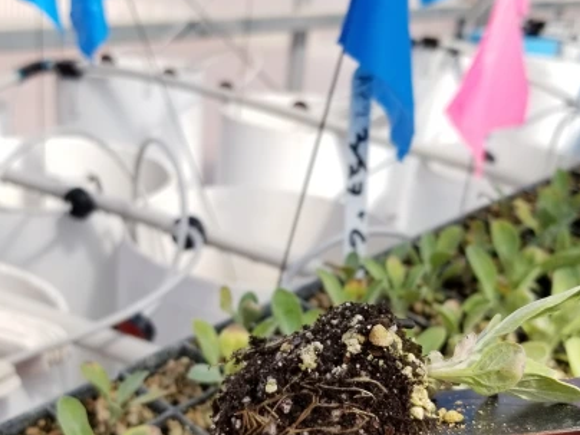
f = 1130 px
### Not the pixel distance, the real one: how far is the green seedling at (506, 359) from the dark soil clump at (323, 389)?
approximately 42 millimetres

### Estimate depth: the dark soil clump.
approximately 259 millimetres

